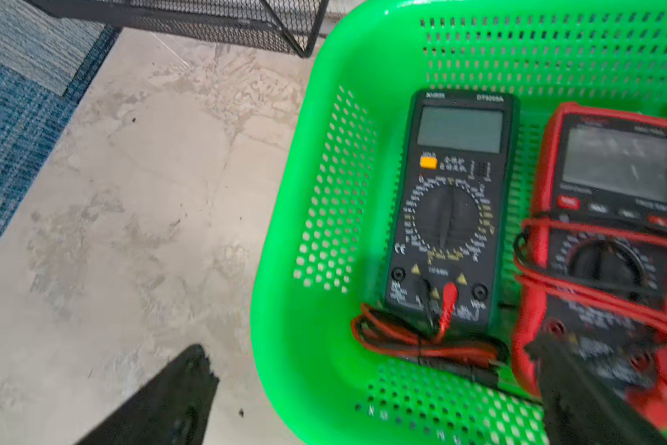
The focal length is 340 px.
Query: Going 200 millimetres along the direction the fingers point: short of the red meter at (604,247) still? Reply YES or NO.
Result: NO.
Query: Before grasping the green basket at (661,40), does the gripper need to go left? Reply YES or NO.
Result: NO.
Query: In the wrist camera, up or down from the end effector centerline, how far is the green basket at (661,40) (mm)? Just the number. Positive means up.
Result: 62
